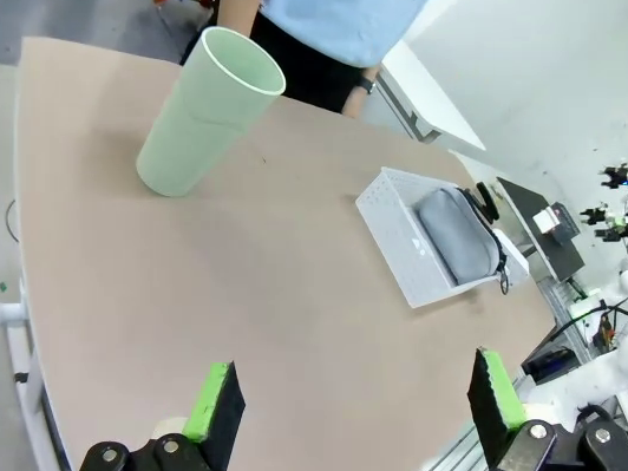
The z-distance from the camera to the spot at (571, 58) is 300.4 cm.
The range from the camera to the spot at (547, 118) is 321.8 cm.
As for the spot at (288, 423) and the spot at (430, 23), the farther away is the spot at (430, 23).
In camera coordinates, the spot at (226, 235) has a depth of 44.9 cm.
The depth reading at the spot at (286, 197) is 55.5 cm.
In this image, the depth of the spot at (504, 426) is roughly 10.0 cm.
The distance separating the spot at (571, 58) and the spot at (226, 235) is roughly 377.3 cm.
